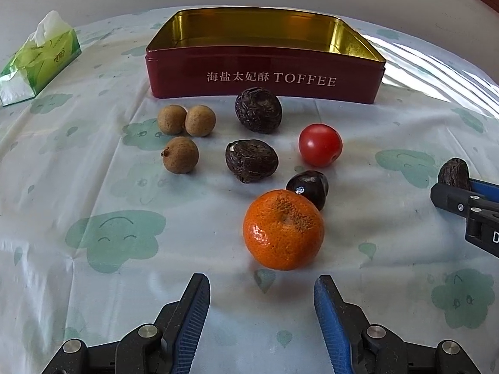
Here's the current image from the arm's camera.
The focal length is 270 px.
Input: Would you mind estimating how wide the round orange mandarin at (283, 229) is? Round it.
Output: 4cm.
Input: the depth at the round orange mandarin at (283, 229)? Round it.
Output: 12cm.
